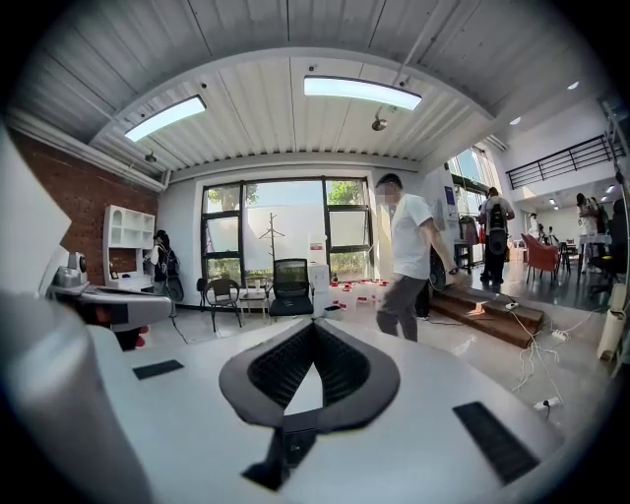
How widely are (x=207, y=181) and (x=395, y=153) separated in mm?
3781

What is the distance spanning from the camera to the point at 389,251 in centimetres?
222.5

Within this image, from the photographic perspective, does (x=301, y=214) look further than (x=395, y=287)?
Yes

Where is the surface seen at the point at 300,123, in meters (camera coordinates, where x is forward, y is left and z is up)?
(1.725, 0.219, 1.778)

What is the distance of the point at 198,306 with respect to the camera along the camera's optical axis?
2.338m

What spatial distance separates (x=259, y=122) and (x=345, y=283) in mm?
2780

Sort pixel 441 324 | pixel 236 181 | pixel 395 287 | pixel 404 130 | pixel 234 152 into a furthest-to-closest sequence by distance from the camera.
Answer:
pixel 236 181 → pixel 234 152 → pixel 404 130 → pixel 441 324 → pixel 395 287

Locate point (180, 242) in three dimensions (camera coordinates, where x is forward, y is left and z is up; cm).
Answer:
(234.9, 269.1, 13.4)

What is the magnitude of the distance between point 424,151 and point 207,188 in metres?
4.537

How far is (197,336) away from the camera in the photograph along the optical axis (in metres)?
1.483

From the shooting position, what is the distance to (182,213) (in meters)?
2.356

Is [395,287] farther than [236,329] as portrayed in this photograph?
No

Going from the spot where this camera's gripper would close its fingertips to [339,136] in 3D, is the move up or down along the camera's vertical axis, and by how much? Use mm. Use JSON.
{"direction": "up", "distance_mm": 1868}

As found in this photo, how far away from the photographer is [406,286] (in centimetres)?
91.6

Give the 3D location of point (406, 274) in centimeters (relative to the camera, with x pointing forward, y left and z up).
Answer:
(91.2, -60.9, -16.8)

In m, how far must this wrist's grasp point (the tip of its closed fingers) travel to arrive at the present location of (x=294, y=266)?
1.932

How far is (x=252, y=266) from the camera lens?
2.716 metres

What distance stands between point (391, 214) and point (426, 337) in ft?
5.788

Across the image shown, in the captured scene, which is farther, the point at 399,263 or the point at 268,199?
the point at 268,199

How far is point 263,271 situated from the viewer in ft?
8.941

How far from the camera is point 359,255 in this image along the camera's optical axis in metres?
2.906

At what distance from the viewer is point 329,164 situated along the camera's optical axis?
2.549 m

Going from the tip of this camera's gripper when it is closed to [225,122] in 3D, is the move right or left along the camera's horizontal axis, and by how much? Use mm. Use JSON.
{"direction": "left", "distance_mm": 1221}

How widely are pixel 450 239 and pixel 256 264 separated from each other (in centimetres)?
370.6

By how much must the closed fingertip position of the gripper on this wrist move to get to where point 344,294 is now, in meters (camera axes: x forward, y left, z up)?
(2.033, -0.421, -0.625)

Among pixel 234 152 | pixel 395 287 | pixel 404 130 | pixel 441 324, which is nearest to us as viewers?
pixel 395 287

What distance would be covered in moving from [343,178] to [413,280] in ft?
8.483
